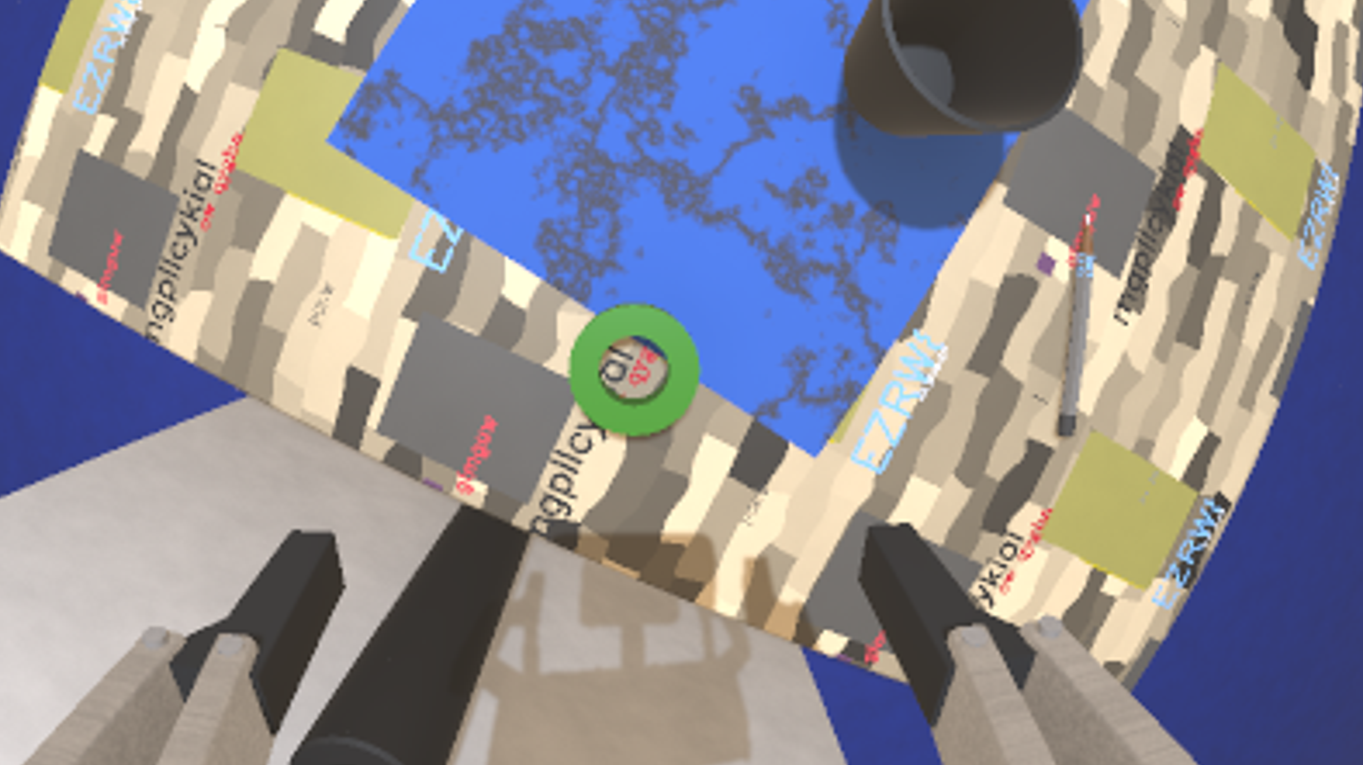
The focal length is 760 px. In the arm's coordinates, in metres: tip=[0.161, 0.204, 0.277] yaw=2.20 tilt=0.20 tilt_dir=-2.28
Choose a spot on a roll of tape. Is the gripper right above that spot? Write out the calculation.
Roll of tape: pixel (634, 410)
Spot straight below the gripper: (621, 381)
Gap right in the picture: about 0.007 m
Gap up in the picture: about -0.010 m
Picture right, in the arm's axes = (cos(yaw), sin(yaw)) = (cos(2.20), sin(2.20)) = (-0.589, 0.808)
Picture up, in the arm's axes = (-sin(yaw), cos(yaw)) = (-0.808, -0.589)
Move = gap right * picture right + gap up * picture up = 0.007 * (-0.589, 0.808) + (-0.010) * (-0.808, -0.589) = (0.004, 0.012) m
New position = tip + move = (0.161, 0.204) + (0.004, 0.012) = (0.165, 0.216) m
Length of the move = sqrt(0.004^2 + 0.012^2) = 0.013 m
Lined up (within 0.02 m)? 0.013 < 0.02, so yes
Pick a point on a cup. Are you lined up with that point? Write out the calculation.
Cup: pixel (966, 36)
Spot straight below the gripper: (621, 381)
Gap right in the picture: about 0.166 m
Gap up in the picture: about 0.165 m
Picture right, in the arm's axes = (cos(yaw), sin(yaw)) = (cos(2.20), sin(2.20)) = (-0.589, 0.808)
Picture up, in the arm's axes = (-sin(yaw), cos(yaw)) = (-0.808, -0.589)
Move = gap right * picture right + gap up * picture up = 0.166 * (-0.589, 0.808) + 0.165 * (-0.808, -0.589) = (-0.231, 0.037) m
New position = tip + move = (0.161, 0.204) + (-0.231, 0.037) = (-0.070, 0.241) m
Length of the move = sqrt((-0.231)^2 + 0.037^2) = 0.234 m
Lined up (within 0.02 m)? 0.234 >= 0.02, so no
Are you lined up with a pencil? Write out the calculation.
Pencil: pixel (1077, 334)
Spot straight below the gripper: (621, 381)
Gap right in the picture: about 0.238 m
Gap up in the picture: about 0.023 m
Picture right, in the arm's axes = (cos(yaw), sin(yaw)) = (cos(2.20), sin(2.20)) = (-0.589, 0.808)
Picture up, in the arm's axes = (-sin(yaw), cos(yaw)) = (-0.808, -0.589)
Move = gap right * picture right + gap up * picture up = 0.238 * (-0.589, 0.808) + 0.023 * (-0.808, -0.589) = (-0.159, 0.179) m
New position = tip + move = (0.161, 0.204) + (-0.159, 0.179) = (0.002, 0.383) m
Length of the move = sqrt((-0.159)^2 + 0.179^2) = 0.239 m
Lined up (within 0.02 m)? 0.239 >= 0.02, so no
